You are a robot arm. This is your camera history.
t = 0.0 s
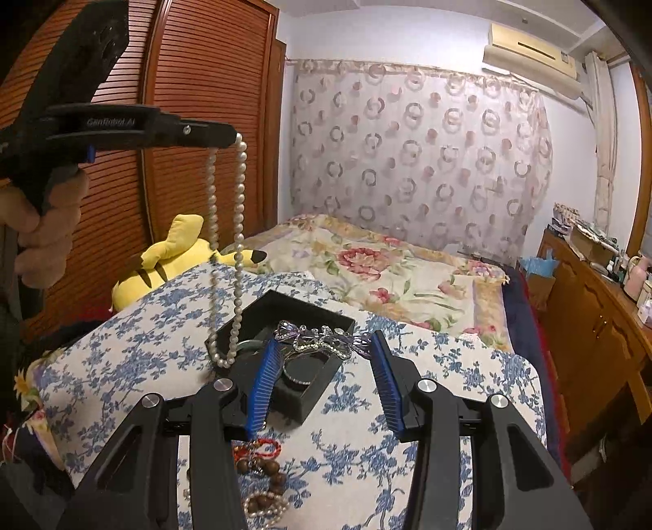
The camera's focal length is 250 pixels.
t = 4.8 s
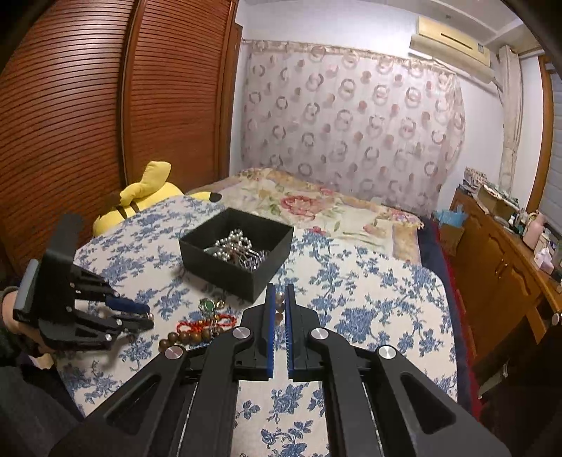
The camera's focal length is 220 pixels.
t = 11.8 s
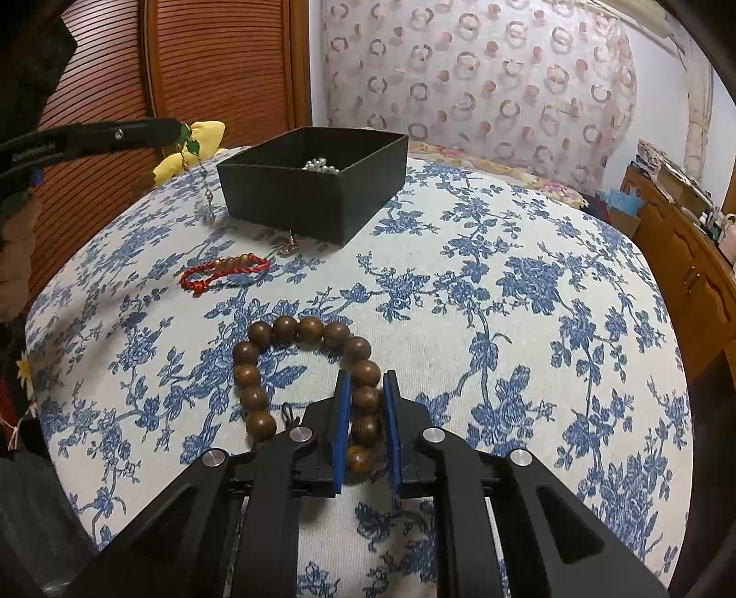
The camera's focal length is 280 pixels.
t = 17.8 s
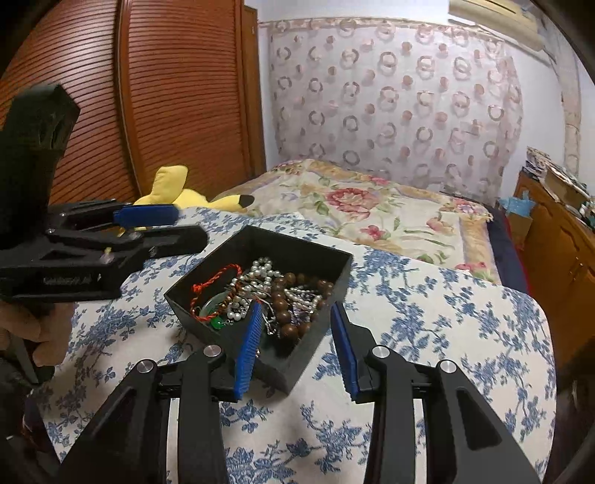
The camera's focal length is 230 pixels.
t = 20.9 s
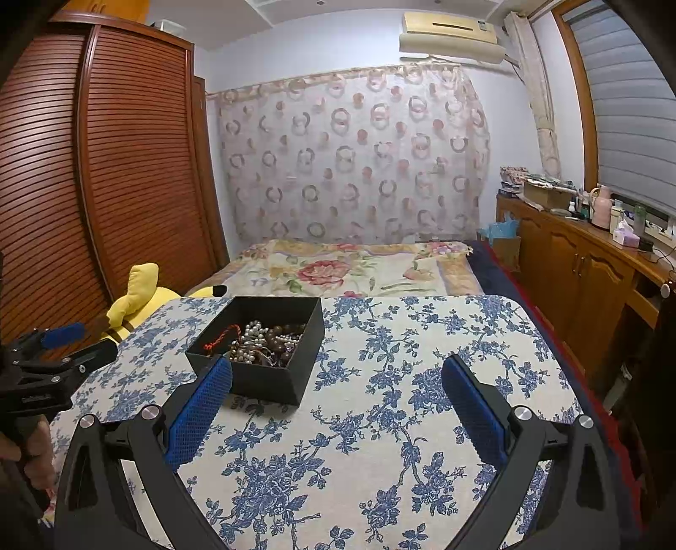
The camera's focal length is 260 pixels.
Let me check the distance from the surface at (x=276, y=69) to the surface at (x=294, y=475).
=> Around 254.4cm
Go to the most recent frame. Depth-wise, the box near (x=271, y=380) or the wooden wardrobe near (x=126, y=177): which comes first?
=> The box
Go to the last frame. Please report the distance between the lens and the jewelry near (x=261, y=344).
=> Around 32.3cm
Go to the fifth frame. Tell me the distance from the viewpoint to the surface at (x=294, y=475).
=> Around 17.5cm
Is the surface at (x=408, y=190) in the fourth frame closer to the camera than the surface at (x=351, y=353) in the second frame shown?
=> No
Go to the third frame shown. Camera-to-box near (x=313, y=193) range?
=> Around 17.7cm
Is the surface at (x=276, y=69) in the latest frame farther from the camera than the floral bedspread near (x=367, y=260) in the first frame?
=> Yes
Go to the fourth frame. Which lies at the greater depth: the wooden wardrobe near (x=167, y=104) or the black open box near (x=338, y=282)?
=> The wooden wardrobe
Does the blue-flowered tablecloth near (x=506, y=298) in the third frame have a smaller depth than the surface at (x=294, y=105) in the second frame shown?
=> Yes
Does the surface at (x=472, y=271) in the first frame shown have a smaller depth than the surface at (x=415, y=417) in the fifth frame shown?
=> No
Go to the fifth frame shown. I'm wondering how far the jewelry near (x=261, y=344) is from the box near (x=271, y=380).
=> Around 9.9cm
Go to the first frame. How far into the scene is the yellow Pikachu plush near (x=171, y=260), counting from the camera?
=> Around 67.0cm
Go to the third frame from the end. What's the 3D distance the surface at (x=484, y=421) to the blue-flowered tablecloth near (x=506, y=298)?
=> Around 8.6cm
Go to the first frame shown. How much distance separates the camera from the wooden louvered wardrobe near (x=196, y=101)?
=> Around 75.8cm
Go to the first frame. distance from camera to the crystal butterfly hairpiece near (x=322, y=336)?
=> Around 12.7cm
